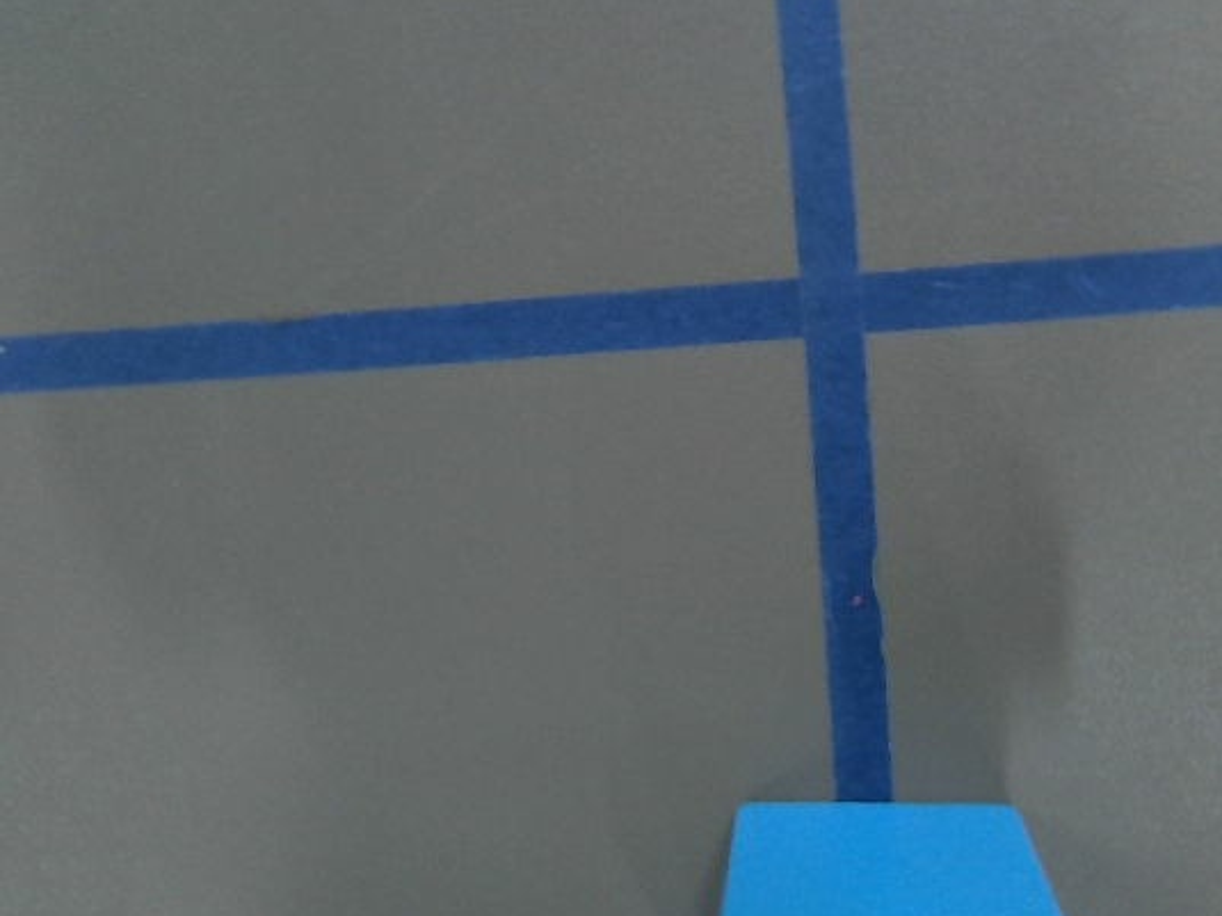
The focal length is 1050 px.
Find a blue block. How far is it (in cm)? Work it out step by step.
Pixel: (825, 903)
Endpoints: (729, 881), (1044, 881)
Size in pixels = 1044 − 729 = 315 px
True size ≈ 4.6 cm
Depth = focal length × true size ÷ size in pixels = 1050 × 4.6 ÷ 315 = 15.3 cm
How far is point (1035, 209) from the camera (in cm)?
17.1
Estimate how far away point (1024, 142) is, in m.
0.170
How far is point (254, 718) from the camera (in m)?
0.190
